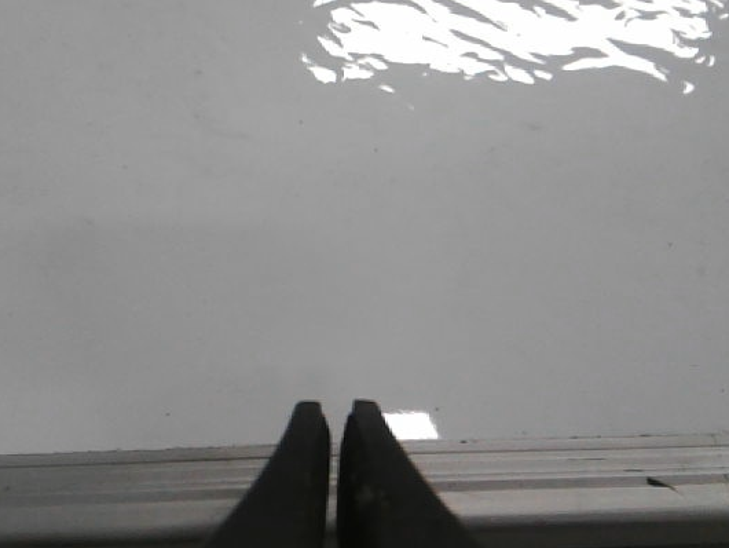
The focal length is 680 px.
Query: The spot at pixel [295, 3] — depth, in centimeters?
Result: 17.6 cm
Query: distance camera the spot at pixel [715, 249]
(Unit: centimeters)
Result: 17.8 cm
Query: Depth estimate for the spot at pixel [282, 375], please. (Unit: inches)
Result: 6.4 in
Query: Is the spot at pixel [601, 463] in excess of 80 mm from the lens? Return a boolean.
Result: true
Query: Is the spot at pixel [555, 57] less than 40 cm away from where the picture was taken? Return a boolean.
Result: true
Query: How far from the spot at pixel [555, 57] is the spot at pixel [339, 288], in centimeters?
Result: 8.4 cm
